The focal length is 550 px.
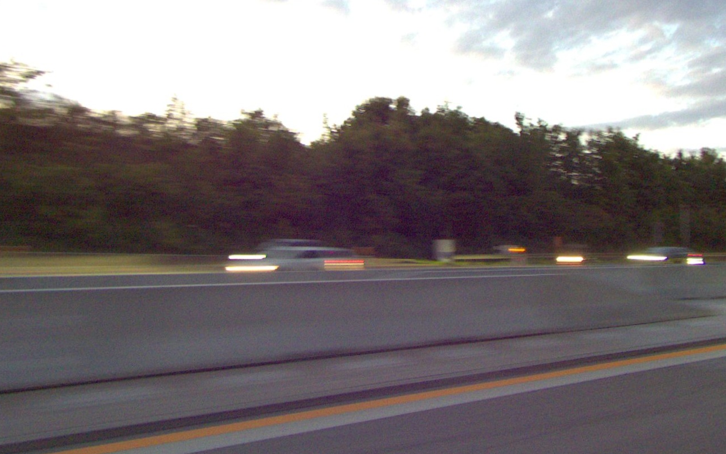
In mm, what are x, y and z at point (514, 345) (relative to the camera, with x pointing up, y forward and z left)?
(-1459, 7127, -1937)

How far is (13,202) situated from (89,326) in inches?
1199

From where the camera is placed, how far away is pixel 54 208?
100 feet

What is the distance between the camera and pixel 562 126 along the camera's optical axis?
199 feet

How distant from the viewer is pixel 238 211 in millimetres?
37836

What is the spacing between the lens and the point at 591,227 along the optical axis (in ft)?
175

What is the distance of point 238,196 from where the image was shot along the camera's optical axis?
36746 mm

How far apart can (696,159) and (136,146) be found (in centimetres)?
6809

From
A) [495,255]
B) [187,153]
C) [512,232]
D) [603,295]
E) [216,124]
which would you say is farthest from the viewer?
[512,232]

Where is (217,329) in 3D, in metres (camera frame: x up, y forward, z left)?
(-1.02, 5.72, 1.51)

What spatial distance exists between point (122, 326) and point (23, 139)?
37216mm

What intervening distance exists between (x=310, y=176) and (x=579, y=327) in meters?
33.5

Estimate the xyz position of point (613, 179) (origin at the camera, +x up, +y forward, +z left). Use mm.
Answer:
(4569, 55899, -24859)

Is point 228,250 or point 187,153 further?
point 187,153

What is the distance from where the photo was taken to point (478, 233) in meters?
47.7

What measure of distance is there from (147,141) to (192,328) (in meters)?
41.4

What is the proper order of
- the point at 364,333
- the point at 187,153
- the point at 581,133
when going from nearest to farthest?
1. the point at 364,333
2. the point at 187,153
3. the point at 581,133

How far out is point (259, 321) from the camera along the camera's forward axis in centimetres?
597

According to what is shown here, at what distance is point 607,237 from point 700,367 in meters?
53.1

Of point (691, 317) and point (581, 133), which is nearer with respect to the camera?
point (691, 317)

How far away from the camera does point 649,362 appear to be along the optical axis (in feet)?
22.0

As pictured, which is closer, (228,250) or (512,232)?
(228,250)

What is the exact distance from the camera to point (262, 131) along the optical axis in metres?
41.1
